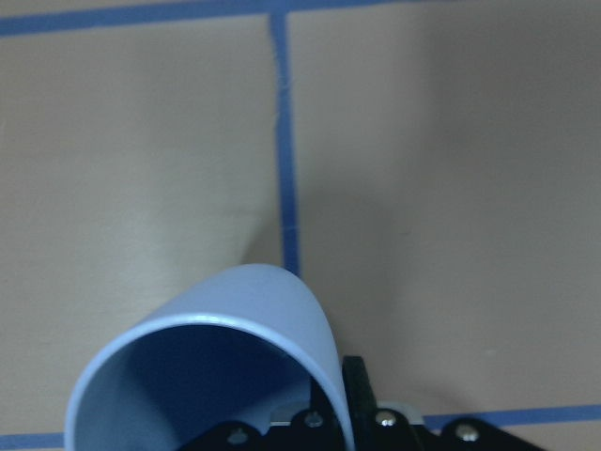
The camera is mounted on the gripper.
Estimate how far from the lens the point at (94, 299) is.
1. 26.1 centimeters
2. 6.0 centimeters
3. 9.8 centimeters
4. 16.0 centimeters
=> 1
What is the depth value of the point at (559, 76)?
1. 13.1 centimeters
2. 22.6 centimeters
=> 2
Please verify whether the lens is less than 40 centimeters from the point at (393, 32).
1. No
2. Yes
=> 2
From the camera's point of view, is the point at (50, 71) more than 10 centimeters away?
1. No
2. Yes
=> 2
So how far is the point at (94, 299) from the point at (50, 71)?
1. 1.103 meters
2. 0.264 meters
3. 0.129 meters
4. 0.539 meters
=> 3
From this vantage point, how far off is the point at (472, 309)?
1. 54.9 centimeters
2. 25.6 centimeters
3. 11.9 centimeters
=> 2
